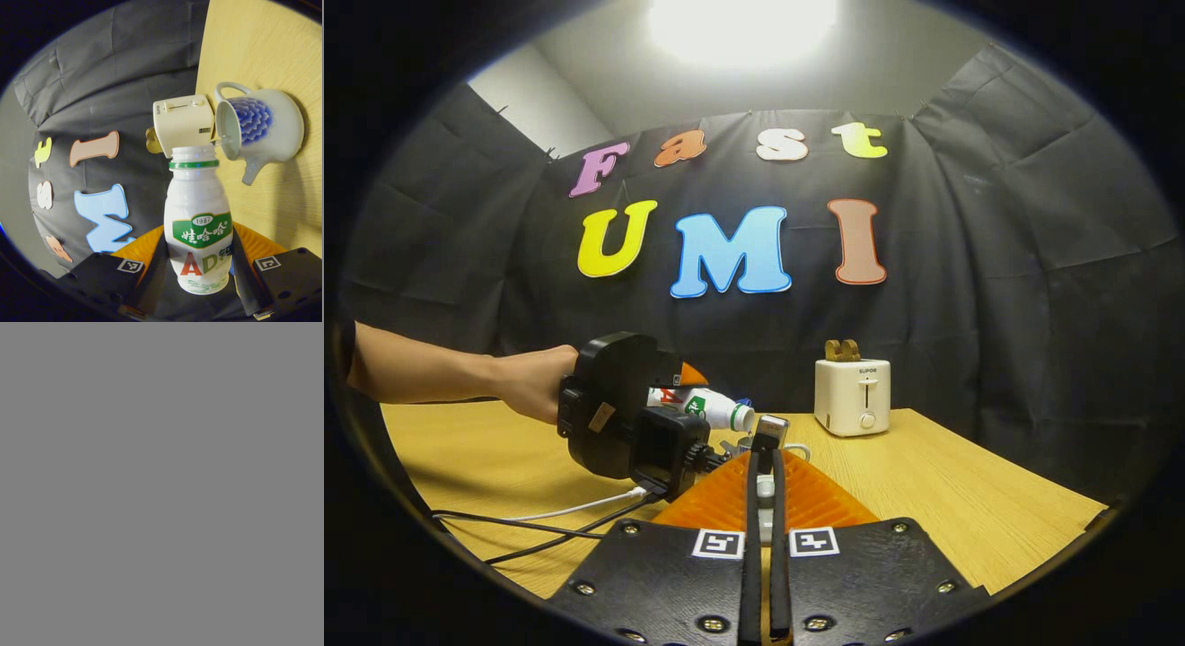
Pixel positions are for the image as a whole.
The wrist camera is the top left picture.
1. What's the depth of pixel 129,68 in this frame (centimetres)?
Looks like 48.2 cm.
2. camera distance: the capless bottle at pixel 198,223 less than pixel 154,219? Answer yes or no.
Yes.
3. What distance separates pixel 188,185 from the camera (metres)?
Roughly 0.099 m from the viewpoint.
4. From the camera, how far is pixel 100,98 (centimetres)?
Maybe 69.9 cm.
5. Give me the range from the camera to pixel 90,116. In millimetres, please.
About 753 mm.
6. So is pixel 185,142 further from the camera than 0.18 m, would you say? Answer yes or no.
Yes.
